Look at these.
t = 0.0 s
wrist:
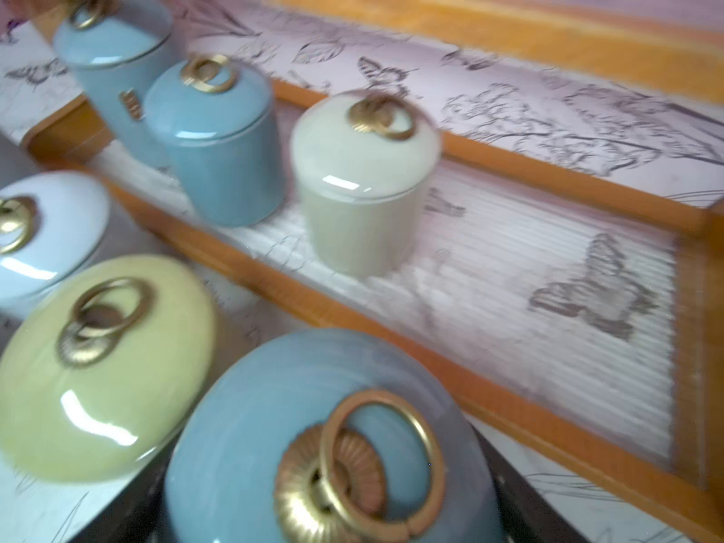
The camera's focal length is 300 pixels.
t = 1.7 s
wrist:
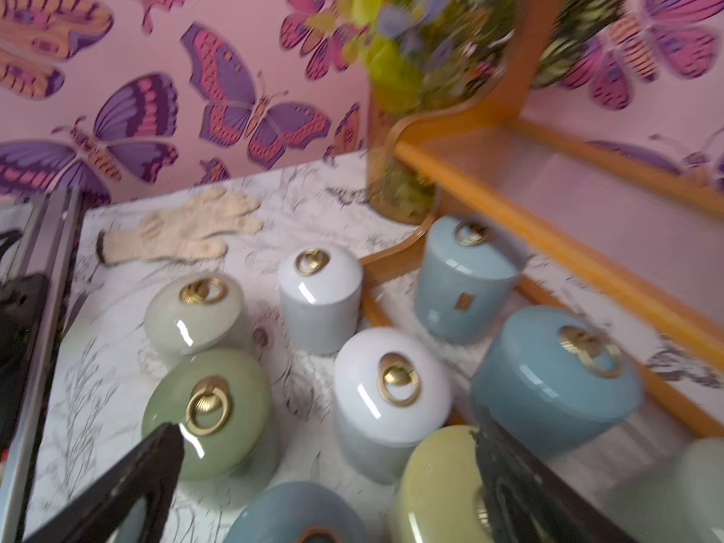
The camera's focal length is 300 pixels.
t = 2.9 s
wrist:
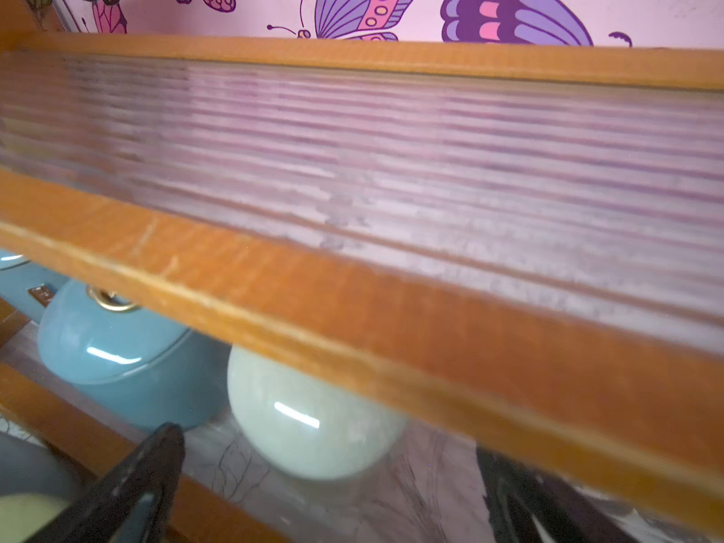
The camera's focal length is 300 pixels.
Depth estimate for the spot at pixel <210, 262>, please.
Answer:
Approx. 0.057 metres.
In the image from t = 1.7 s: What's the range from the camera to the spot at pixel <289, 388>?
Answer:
Approx. 0.271 metres.
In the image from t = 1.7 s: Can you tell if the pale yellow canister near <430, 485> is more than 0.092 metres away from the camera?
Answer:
Yes.
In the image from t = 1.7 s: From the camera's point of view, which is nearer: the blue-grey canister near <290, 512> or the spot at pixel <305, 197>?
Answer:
The blue-grey canister near <290, 512>.
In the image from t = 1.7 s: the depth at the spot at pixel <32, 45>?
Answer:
Approx. 0.351 metres.
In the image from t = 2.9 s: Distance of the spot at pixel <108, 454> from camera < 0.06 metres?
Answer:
No.
